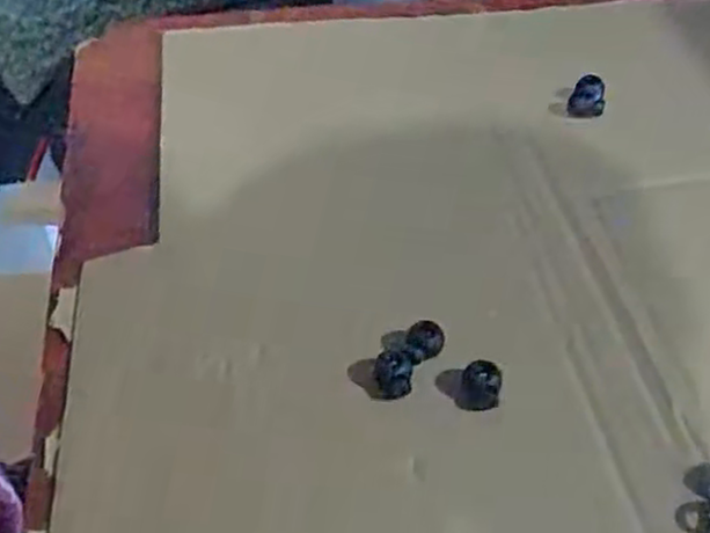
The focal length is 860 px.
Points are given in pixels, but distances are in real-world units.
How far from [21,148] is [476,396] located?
73.9 centimetres

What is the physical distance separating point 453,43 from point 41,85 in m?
0.517

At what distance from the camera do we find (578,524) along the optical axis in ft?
0.994

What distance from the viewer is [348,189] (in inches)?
18.79

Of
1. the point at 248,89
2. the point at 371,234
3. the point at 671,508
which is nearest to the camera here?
the point at 671,508

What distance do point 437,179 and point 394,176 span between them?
0.024 m

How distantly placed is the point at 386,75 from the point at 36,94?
50.8cm

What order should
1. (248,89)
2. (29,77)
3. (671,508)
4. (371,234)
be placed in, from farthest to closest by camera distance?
(29,77)
(248,89)
(371,234)
(671,508)

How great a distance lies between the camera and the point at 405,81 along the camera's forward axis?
51.7cm

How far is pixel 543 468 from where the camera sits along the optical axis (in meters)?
0.317

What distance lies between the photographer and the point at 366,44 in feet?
1.778

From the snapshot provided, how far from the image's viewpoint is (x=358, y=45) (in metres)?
0.539

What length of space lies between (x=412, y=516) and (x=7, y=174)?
77.0cm

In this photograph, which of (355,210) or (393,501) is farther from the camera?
(355,210)

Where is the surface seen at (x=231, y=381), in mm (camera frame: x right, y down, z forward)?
(-51, 47, 353)

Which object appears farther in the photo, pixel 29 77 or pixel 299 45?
pixel 29 77

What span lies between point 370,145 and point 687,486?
0.852ft

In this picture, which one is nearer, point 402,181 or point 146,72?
point 402,181

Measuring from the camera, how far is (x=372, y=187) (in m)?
0.477

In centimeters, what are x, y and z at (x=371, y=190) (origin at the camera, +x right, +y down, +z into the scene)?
(0.9, -4.2, 47.6)

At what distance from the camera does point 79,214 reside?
41.1 centimetres

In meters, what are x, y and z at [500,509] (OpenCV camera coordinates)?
(0.053, 0.088, 0.309)

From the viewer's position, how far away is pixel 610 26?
0.528 meters
